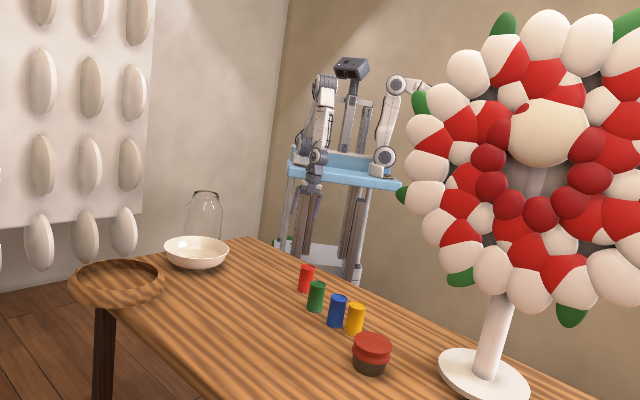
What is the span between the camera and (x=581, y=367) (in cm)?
261.5

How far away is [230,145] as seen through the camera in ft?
12.499

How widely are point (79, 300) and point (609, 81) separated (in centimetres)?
155.8

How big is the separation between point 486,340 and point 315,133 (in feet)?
3.137

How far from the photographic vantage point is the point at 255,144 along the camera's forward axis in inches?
159.09

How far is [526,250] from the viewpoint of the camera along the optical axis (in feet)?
3.471

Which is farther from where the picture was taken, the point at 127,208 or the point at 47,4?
the point at 127,208

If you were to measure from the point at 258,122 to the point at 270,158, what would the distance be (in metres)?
0.394

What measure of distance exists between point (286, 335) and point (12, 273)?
2357mm

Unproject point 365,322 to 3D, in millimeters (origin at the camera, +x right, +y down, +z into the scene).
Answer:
(161, 433, 1474)

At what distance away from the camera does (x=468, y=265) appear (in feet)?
3.815

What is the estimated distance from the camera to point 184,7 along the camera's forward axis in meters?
3.133

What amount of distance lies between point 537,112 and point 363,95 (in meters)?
2.542

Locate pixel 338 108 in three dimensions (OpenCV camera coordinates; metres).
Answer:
(0.161, -0.797, 3.630)

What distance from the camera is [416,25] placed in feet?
10.252

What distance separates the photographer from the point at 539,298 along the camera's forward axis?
3.456ft

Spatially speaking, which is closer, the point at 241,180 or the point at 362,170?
the point at 362,170

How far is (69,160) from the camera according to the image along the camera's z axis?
2081 millimetres

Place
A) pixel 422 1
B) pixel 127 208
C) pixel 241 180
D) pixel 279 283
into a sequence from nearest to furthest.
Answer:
pixel 279 283
pixel 127 208
pixel 422 1
pixel 241 180

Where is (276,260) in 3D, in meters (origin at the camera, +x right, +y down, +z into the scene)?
(-0.199, 0.276, 1.902)

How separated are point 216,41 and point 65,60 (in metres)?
1.636

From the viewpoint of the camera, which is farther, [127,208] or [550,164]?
[127,208]

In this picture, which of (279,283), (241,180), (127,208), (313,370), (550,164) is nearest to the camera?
(550,164)
